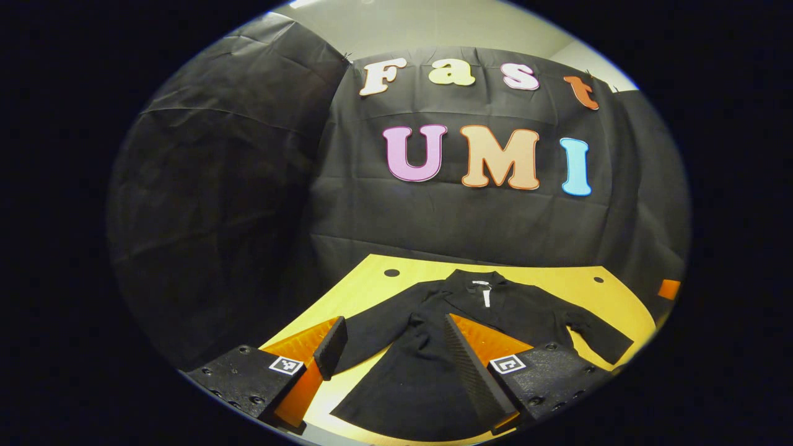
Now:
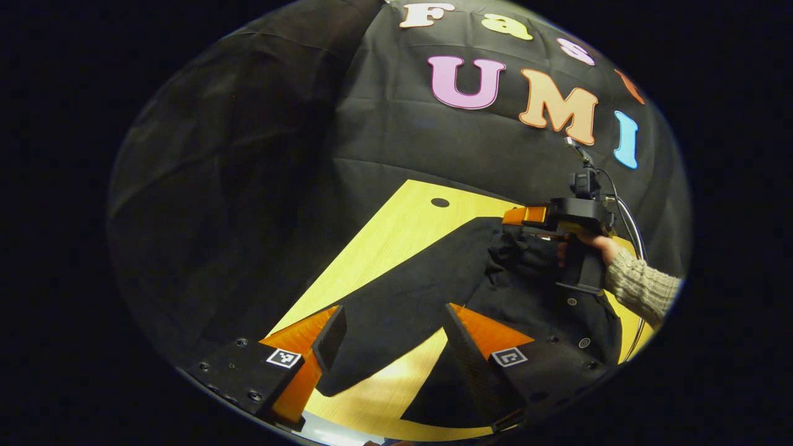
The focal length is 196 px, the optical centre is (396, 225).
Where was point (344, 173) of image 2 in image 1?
[320, 246]
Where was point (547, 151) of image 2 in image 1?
[492, 207]
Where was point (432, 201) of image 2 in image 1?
[385, 272]
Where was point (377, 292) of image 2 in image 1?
hidden
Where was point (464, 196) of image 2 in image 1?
[415, 265]
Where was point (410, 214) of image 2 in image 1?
[364, 283]
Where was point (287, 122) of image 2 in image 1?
[267, 206]
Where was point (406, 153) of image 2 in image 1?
[371, 228]
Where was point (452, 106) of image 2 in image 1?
[405, 181]
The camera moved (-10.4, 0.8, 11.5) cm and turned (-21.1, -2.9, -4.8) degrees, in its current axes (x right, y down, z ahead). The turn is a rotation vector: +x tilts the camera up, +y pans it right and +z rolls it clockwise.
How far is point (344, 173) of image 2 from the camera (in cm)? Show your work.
In image 1: (320, 246)
Lens distortion: too large to triangulate
Depth by eye ≈ 84.2 cm
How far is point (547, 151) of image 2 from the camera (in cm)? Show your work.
In image 1: (492, 207)
Lens distortion: too large to triangulate
Depth by eye ≈ 51.9 cm
